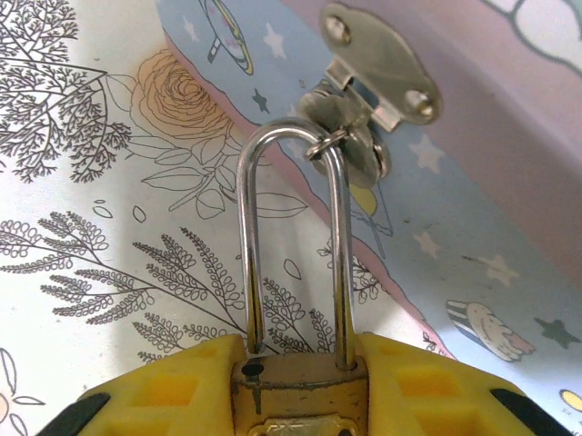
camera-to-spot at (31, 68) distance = 5 in
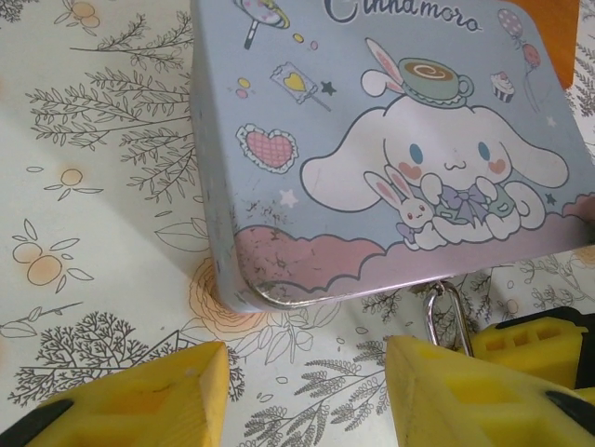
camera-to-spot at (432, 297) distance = 8 in
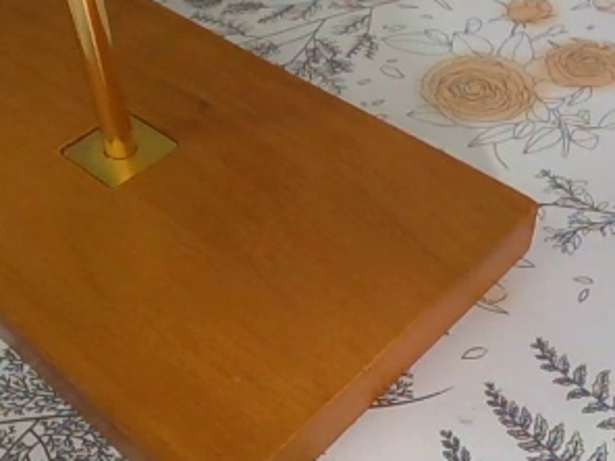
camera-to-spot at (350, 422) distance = 7 in
